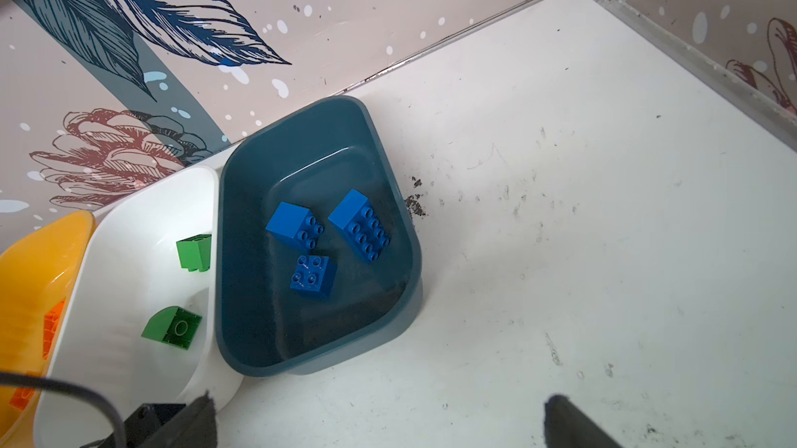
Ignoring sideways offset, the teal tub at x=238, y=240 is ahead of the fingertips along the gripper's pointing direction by 0.211 m.
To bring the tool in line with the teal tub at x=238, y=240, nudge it left.
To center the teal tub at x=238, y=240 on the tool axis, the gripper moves 0.131 m to the left and 0.066 m down.
